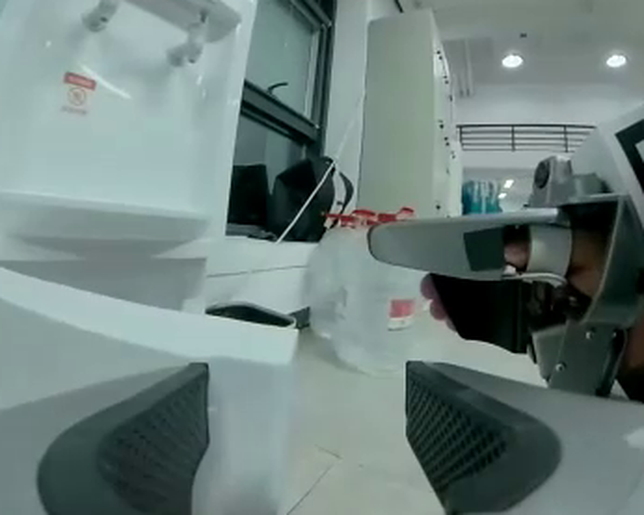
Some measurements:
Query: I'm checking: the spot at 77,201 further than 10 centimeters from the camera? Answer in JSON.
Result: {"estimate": true}
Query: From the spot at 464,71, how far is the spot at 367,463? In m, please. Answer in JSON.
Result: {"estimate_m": 7.571}
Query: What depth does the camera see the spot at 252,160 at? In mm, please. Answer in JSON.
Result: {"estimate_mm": 1490}
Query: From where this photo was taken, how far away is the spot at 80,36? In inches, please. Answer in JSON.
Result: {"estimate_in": 7.0}
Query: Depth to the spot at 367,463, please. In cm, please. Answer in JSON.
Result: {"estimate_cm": 50.5}
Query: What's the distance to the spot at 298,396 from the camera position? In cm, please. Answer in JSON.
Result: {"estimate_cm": 71.9}
